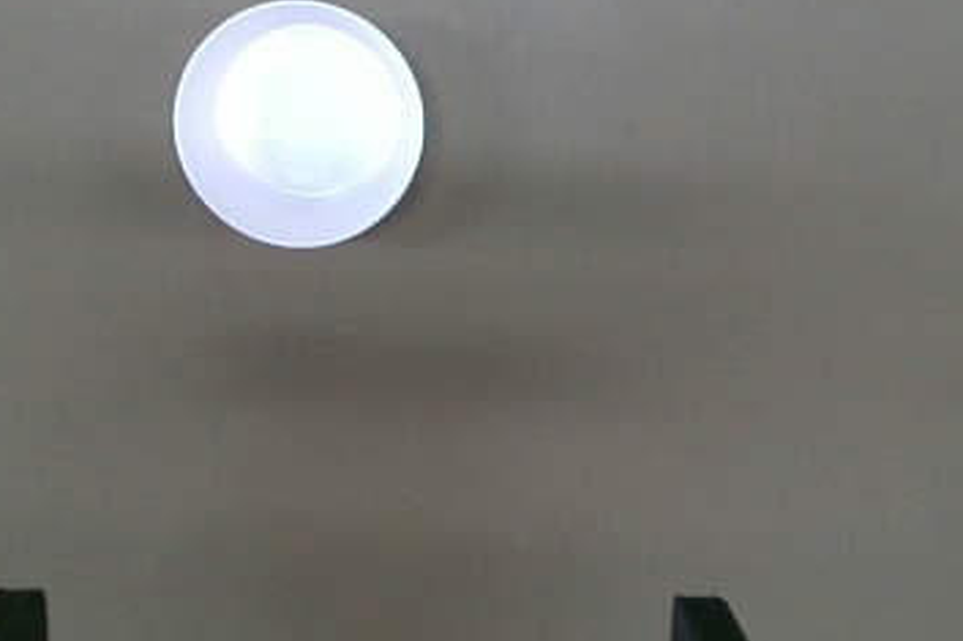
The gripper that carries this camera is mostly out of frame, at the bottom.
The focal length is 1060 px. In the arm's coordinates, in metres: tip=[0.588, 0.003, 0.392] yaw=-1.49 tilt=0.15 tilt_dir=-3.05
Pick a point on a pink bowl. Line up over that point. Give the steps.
Pink bowl: at (301, 124)
Where the gripper would land: (408, 155)
Offset right in the image: about -0.055 m
Offset up in the image: about 0.016 m
Image right, in the arm's axes = (cos(yaw), sin(yaw)) = (cos(-1.49), sin(-1.49)) = (0.081, -0.997)
Image up, in the arm's axes = (-sin(yaw), cos(yaw)) = (0.997, 0.081)
Move = offset right * image right + offset up * image up = -0.055 * (0.081, -0.997) + 0.016 * (0.997, 0.081) = (0.011, 0.056) m
Goal = tip + move = (0.588, 0.003) + (0.011, 0.056) = (0.599, 0.059) m
Length of the move = sqrt(0.011^2 + 0.056^2) = 0.057 m
Lined up before the move (within 0.02 m)? 0.057 >= 0.02, so no
